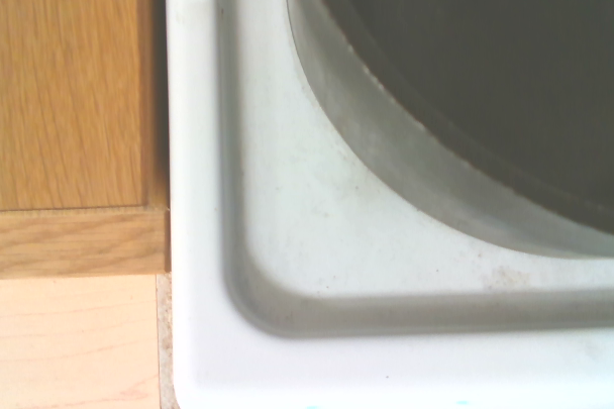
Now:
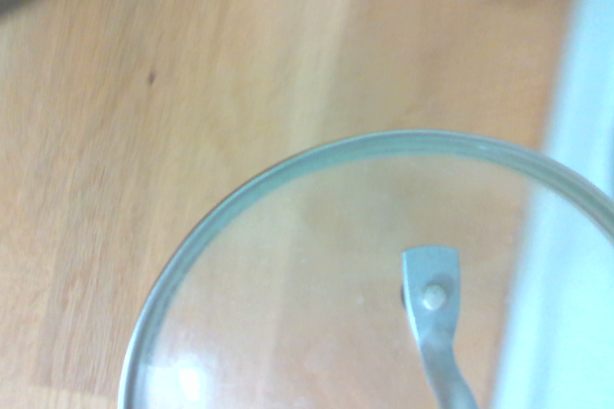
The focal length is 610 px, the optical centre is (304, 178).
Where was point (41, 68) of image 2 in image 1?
out of view
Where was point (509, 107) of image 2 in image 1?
out of view
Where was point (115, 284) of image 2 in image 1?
out of view
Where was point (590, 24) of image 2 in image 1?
out of view
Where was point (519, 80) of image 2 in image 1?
out of view
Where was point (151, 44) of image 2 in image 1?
out of view
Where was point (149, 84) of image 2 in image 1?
out of view
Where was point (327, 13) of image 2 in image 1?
out of view
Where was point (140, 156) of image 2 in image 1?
out of view
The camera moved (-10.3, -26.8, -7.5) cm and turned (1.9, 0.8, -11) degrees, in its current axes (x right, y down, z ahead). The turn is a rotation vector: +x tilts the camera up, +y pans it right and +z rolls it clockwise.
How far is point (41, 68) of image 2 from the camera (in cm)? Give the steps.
Match in image 1: out of view, so can't triangulate
Depth by eye ≈ 29.8 cm
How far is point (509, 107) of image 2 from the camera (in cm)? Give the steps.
Match in image 1: out of view, so can't triangulate
Depth by eye ≈ 29.5 cm
